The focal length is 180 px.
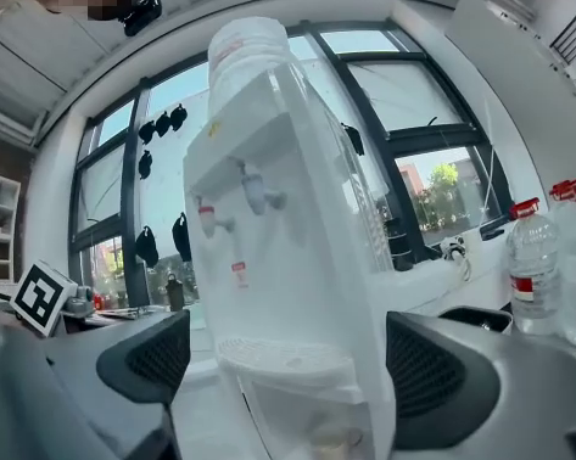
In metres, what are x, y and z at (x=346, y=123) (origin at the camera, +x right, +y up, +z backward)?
(0.375, 0.676, -1.042)

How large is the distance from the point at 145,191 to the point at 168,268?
62.0 centimetres

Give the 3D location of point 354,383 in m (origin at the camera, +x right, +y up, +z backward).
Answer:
(0.070, -0.158, -0.150)

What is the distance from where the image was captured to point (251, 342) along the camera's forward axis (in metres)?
0.25

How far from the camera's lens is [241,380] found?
30.3 centimetres

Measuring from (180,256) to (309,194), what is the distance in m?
1.09

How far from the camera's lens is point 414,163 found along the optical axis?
3.259 feet

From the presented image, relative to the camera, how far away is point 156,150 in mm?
1179

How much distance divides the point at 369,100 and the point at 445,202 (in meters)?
0.83

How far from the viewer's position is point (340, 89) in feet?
3.55

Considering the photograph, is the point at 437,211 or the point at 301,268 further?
the point at 437,211

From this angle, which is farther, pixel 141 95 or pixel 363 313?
pixel 141 95

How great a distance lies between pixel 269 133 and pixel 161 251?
1.22m

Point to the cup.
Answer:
(334, 448)

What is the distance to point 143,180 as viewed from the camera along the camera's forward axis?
1.16 meters

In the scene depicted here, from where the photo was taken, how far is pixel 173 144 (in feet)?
3.85

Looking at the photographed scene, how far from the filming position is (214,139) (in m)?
0.28

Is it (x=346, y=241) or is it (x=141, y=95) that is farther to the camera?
(x=141, y=95)
